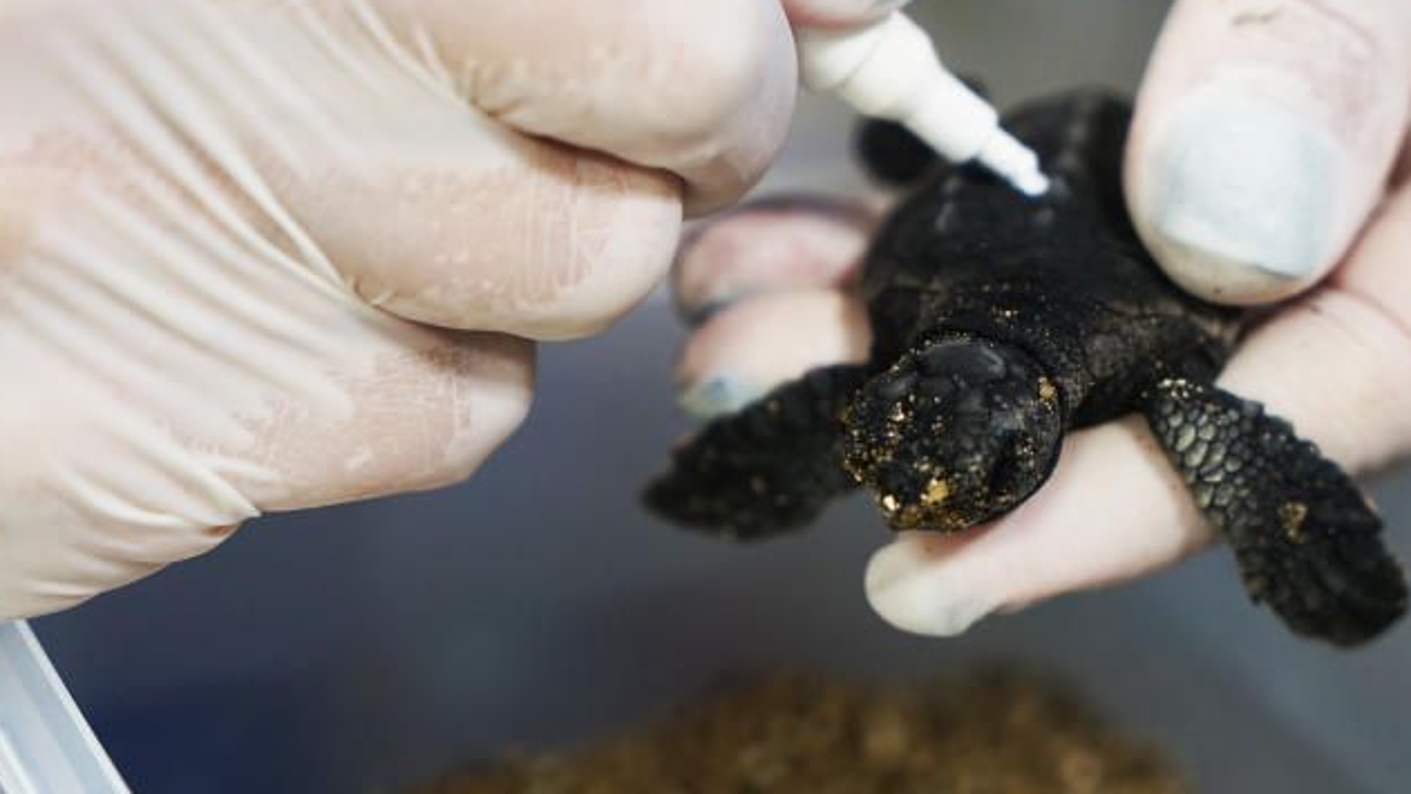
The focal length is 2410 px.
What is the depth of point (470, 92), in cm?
15.8
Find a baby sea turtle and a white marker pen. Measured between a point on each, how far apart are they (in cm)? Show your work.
Baby sea turtle: at (1029, 381), depth ≈ 16.7 cm
White marker pen: at (915, 95), depth ≈ 17.9 cm
Offset in the image plane ≈ 2.3 cm
Depth offset = 17.9 − 16.7 = 1.2 cm
Straight-line distance = √(offset in the image plane² + depth offset²) = √(2.3² + 1.2²) = 2.6 cm
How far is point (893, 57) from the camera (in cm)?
17.7
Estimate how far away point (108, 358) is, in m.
0.162
